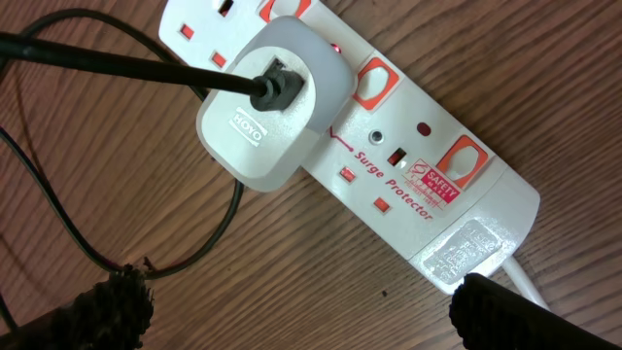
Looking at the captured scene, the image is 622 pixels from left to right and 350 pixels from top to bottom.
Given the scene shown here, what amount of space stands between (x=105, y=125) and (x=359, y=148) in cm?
17.6

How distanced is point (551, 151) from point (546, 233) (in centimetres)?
4.4

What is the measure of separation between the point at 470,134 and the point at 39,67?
27.6cm

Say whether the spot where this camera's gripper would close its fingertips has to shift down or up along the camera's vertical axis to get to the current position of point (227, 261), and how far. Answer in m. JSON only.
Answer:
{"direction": "down", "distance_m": 0.025}

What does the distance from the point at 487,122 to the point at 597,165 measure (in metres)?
0.055

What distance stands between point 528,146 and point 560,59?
4.2 cm

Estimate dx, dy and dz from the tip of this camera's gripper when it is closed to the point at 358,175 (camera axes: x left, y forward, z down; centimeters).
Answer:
(-2.4, 5.9, -3.4)

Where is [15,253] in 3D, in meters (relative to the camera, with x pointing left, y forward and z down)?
(0.247, 0.264, 0.067)

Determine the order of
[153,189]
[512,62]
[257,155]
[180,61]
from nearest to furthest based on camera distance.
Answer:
[257,155] < [512,62] < [180,61] < [153,189]

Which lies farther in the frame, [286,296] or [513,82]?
[286,296]

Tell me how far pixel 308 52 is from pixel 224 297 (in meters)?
0.180

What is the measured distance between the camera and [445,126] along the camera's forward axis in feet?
0.470

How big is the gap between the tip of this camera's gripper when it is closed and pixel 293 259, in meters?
0.110

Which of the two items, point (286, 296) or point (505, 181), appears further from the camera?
point (286, 296)

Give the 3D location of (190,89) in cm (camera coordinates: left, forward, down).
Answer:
(7.2, 19.3, -5.1)

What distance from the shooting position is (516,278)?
0.157 meters

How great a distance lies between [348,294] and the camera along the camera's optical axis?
19.9 cm

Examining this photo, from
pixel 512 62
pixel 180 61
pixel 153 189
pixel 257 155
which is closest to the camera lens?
pixel 257 155

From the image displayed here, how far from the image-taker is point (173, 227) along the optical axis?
0.718 ft

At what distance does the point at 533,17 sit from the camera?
14.5cm

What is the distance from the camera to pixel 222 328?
0.750 ft

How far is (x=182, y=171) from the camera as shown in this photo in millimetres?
207

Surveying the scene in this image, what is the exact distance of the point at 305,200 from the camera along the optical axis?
192 millimetres

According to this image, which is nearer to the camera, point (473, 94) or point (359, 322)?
point (473, 94)

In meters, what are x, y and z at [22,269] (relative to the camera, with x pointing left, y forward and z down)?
(0.243, 0.266, 0.082)

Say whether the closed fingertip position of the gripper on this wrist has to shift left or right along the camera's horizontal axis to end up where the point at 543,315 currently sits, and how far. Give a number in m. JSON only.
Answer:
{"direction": "right", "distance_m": 0.051}

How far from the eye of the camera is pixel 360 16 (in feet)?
0.531
